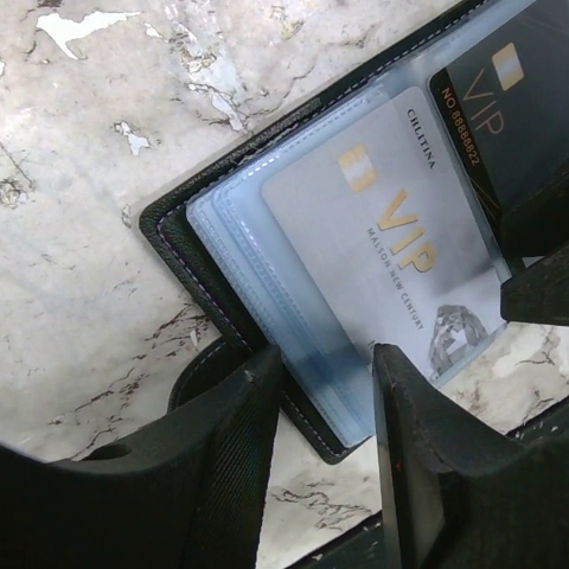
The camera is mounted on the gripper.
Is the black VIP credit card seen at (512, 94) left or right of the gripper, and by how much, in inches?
right 2.2 inches
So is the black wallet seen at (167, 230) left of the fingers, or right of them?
left
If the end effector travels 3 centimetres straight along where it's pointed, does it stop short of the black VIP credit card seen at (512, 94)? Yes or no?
yes
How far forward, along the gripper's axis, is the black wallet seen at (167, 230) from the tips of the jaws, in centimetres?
1.5 centimetres
